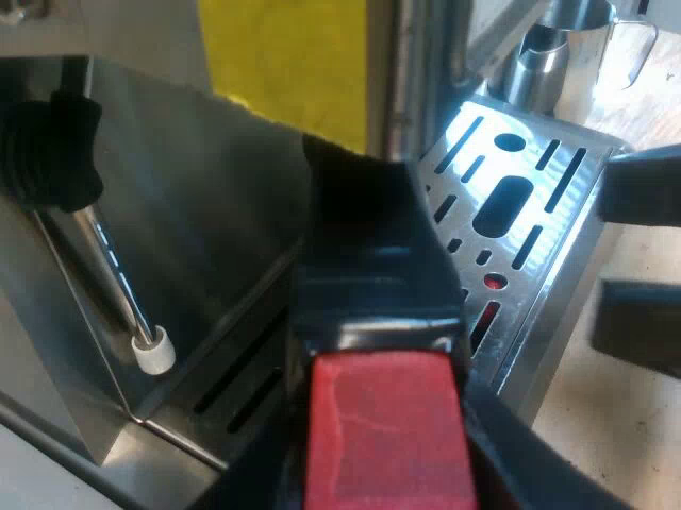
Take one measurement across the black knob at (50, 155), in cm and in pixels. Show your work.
Real size ≈ 2.7 cm
Opposite edges: (49, 100), (52, 207)
Size in the image = √((52 - 49)² + (207 - 100)²) = 107 px
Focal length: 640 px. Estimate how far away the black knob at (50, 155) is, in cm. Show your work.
Depth = focal length × real size / size in the image = 640 × 2.7 / 107 = 16.1 cm
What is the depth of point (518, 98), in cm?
46.5
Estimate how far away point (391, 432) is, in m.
0.08
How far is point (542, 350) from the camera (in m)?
0.28
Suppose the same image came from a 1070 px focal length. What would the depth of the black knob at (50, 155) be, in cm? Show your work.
Depth = focal length × real size / size in the image = 1070 × 2.7 / 107 = 27.0 cm
